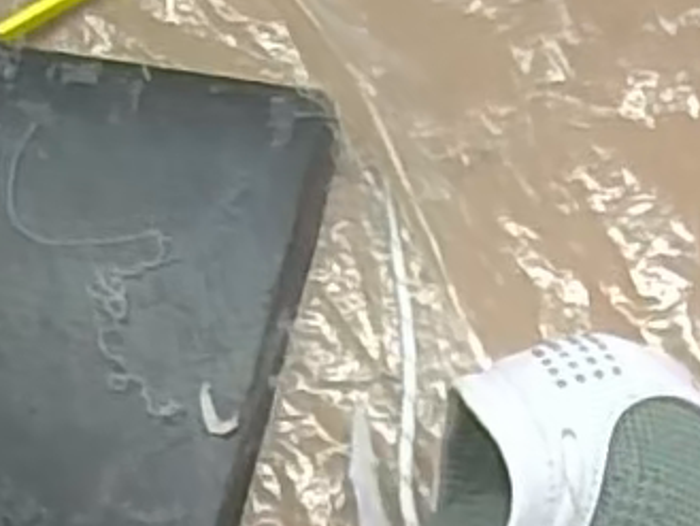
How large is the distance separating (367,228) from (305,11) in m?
0.08

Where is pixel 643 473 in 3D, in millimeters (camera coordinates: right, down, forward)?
(70, 50, 314)

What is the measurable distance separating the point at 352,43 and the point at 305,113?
4.3 cm

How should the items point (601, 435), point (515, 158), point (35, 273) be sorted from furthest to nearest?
point (515, 158), point (35, 273), point (601, 435)

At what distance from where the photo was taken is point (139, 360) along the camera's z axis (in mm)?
365

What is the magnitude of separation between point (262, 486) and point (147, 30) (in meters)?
0.16

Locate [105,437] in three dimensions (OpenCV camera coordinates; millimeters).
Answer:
(-68, 48, 357)

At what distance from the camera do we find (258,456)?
0.38 m

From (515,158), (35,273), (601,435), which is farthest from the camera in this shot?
(515,158)

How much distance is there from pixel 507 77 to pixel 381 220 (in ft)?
0.21

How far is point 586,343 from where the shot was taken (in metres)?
0.33

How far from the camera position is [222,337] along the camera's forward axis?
1.218 ft

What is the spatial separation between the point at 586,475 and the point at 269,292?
0.375 ft

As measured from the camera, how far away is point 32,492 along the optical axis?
13.85 inches

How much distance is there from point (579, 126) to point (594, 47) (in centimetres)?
3.0

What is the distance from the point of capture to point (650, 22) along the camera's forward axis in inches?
17.24

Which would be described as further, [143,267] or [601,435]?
[143,267]

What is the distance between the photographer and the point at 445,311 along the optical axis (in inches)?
15.56

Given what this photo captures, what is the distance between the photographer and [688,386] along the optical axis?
33.1cm

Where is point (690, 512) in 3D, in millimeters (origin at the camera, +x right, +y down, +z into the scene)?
(82, 60, 318)

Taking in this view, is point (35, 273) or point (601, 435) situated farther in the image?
point (35, 273)

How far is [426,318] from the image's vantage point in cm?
39.6

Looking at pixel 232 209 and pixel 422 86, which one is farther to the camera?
pixel 422 86
